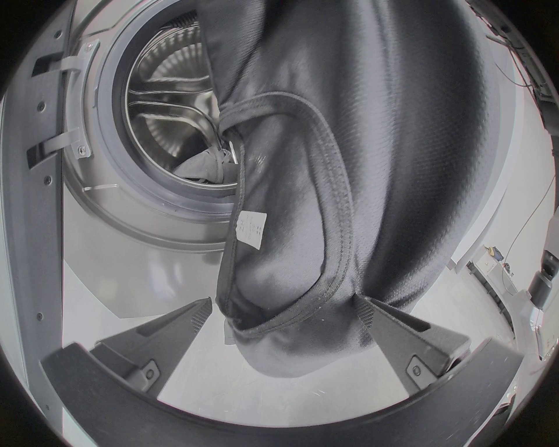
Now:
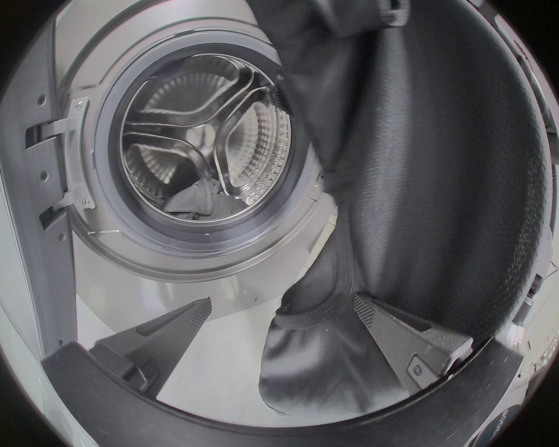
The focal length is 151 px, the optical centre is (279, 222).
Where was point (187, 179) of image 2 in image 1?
[195, 151]
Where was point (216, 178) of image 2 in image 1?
[227, 148]
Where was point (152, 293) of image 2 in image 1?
[155, 265]
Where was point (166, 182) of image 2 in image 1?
[174, 155]
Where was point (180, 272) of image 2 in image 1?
[186, 240]
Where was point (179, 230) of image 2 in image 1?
[187, 192]
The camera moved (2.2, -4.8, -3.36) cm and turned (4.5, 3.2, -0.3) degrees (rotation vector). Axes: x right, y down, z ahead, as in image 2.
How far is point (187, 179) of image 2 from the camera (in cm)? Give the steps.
Same point in image 1: (195, 151)
Lens distortion: too large to triangulate
Depth by eye ~ 43.0 cm
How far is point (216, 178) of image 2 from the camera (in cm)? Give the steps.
Same point in image 1: (227, 148)
Lens distortion: too large to triangulate
Depth by eye ~ 46.6 cm
